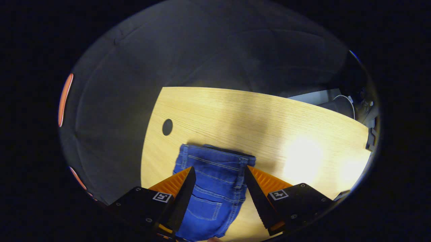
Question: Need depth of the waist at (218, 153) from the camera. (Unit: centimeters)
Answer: Approximately 19.9 centimeters.

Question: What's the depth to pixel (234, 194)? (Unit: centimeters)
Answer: Pixel (234, 194) sits about 15.8 centimeters away.

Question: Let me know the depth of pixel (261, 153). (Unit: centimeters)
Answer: Close to 18.8 centimeters.

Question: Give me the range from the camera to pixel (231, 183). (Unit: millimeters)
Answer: About 165 millimeters from the camera.

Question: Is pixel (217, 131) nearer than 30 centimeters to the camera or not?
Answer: yes

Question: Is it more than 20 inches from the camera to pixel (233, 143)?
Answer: no

